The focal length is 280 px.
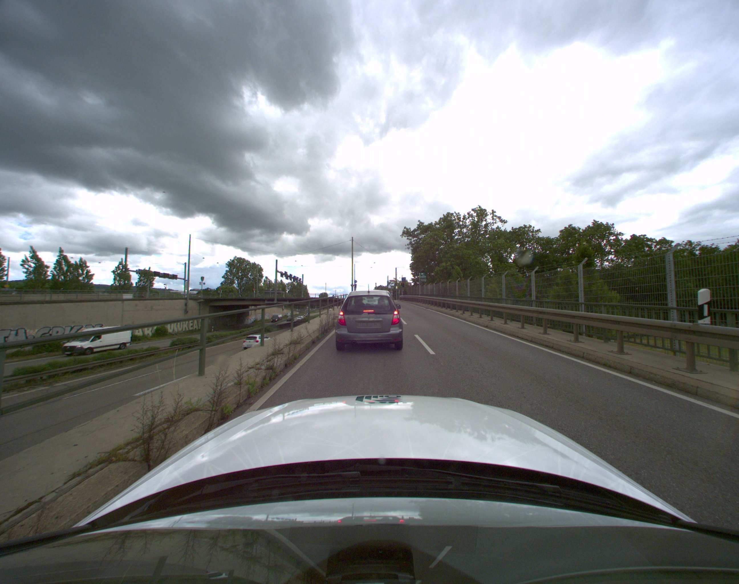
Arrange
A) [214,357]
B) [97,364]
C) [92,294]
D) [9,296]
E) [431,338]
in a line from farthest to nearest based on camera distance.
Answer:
1. [92,294]
2. [9,296]
3. [214,357]
4. [97,364]
5. [431,338]

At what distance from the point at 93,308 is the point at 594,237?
270 ft

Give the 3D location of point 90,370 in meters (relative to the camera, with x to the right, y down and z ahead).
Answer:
(-19.25, 5.33, 18.72)

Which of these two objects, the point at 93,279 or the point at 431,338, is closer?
the point at 431,338

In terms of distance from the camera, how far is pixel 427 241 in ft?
116

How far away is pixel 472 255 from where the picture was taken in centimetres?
3673

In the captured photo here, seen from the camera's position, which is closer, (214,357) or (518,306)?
(518,306)

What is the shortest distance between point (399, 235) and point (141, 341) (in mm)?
41359

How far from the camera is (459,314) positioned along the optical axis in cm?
1595

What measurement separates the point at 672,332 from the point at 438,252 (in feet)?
111

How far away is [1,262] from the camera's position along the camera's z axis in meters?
33.3

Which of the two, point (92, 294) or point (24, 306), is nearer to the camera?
point (24, 306)

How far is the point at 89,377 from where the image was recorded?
58.3ft

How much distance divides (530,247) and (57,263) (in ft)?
278

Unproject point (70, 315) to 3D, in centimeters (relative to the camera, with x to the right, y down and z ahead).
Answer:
(-3436, 283, 3126)

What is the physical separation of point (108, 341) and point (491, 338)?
38.8m

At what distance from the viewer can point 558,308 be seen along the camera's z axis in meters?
9.13

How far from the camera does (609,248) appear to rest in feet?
174

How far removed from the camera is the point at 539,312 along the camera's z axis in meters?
8.87

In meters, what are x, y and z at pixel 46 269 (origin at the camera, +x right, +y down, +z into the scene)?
(-45.09, -2.89, 37.99)

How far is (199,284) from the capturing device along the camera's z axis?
54473 mm

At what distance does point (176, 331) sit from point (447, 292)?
158 feet

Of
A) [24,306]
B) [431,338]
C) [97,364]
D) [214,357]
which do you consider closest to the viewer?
[431,338]
